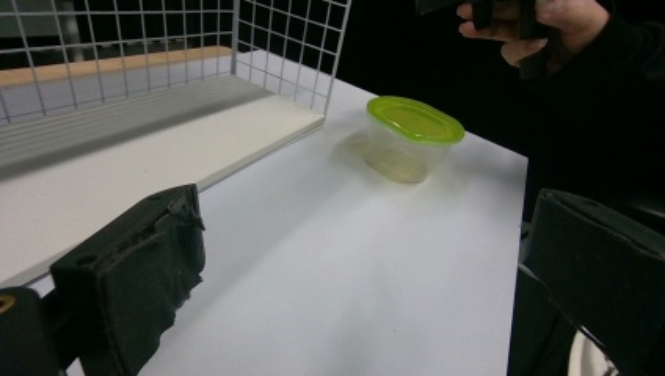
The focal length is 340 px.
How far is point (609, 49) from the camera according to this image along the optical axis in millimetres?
304

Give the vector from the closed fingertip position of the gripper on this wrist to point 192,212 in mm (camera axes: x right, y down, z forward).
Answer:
(-45, 0, -28)

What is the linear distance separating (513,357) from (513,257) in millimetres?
101

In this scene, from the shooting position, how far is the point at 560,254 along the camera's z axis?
0.256 ft

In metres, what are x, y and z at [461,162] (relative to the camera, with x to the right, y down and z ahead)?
(0.170, -0.033, 0.439)

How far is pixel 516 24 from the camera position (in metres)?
0.322

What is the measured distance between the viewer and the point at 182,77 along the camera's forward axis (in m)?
0.435

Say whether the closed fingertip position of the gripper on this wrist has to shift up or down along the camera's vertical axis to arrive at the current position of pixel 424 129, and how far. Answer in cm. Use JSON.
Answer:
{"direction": "up", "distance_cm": 6.8}

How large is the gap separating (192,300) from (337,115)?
331 mm

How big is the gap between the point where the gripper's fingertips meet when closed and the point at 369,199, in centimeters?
21.2

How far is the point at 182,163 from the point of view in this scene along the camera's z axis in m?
0.281

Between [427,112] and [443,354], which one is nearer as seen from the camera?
[443,354]

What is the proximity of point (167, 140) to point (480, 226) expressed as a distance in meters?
0.304

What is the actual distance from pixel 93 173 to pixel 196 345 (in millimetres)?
156

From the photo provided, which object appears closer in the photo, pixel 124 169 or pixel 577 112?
pixel 124 169

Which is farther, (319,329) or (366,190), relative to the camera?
(366,190)

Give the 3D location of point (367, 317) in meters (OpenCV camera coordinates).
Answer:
(0.024, 0.083, 0.216)

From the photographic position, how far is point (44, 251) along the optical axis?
0.615ft

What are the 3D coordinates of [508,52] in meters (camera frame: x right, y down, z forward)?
(0.176, -0.134, 0.334)

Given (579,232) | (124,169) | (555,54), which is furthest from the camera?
(555,54)

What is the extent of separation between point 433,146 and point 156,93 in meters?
0.300

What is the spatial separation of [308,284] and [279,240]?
0.043m

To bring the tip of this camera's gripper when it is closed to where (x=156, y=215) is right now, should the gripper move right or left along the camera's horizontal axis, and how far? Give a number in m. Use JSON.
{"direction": "left", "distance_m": 0.049}

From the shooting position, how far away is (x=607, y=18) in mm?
303

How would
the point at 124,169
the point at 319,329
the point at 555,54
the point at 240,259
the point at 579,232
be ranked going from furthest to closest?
the point at 555,54 → the point at 124,169 → the point at 240,259 → the point at 319,329 → the point at 579,232

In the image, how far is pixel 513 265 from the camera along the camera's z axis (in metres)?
0.291

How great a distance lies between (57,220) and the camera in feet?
0.678
